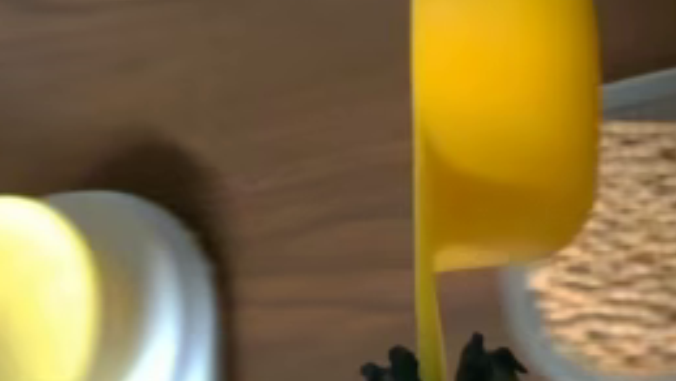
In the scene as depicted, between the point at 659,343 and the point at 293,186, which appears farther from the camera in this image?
the point at 293,186

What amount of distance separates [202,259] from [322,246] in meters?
0.059

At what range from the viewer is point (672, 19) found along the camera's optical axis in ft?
1.264

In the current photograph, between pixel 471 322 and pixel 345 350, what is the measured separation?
61 millimetres

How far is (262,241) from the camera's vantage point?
43.4cm

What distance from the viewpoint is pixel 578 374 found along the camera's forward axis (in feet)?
0.950

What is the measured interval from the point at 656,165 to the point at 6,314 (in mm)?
308

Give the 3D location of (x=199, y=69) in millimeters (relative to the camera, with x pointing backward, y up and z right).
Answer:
(-480, 69, -76)

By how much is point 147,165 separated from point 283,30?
4.13 inches

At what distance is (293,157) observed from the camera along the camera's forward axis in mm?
441

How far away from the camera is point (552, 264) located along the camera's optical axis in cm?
30.6

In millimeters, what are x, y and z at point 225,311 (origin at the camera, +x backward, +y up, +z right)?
(-430, -59, -54)

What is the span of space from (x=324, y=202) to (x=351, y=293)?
4.9 centimetres

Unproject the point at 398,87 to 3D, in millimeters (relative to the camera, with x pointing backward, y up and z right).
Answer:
(-430, 53, 32)

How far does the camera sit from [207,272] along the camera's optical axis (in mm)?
423

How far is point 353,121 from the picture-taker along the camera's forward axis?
0.435 m

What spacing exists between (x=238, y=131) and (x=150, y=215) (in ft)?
0.215

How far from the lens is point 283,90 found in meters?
0.456

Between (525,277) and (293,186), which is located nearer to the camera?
(525,277)

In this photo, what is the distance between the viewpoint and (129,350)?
1.278 ft
